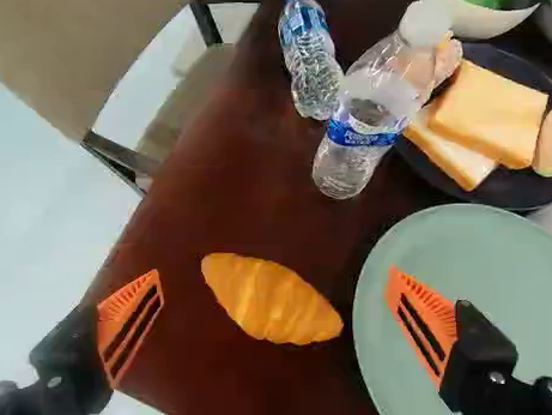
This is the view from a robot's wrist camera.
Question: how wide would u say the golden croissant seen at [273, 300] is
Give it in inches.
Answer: About 2.6 in.

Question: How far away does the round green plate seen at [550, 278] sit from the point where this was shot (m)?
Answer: The depth is 0.291 m.

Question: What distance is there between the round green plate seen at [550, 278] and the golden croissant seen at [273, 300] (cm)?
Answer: Just about 28.8 cm.

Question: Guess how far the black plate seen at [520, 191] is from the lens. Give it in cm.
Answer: It's about 32.6 cm away.

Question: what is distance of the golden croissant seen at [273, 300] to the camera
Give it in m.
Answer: Looks like 0.250 m.

